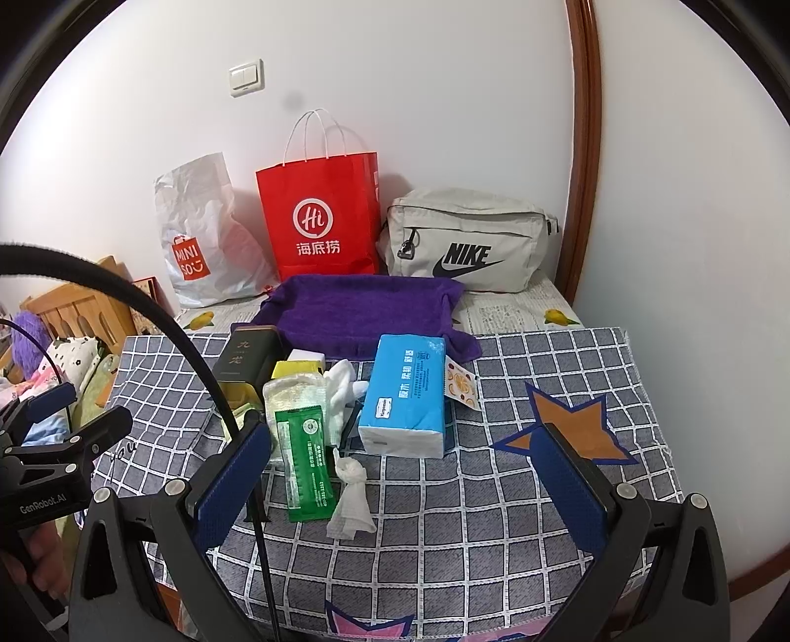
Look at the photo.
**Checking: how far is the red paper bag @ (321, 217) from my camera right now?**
55 centimetres

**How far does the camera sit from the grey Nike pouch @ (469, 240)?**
56 centimetres

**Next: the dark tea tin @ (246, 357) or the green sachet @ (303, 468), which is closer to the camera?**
the green sachet

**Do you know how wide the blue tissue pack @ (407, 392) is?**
9 centimetres

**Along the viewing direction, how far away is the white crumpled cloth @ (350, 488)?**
28 centimetres

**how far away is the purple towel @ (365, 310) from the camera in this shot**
56 centimetres

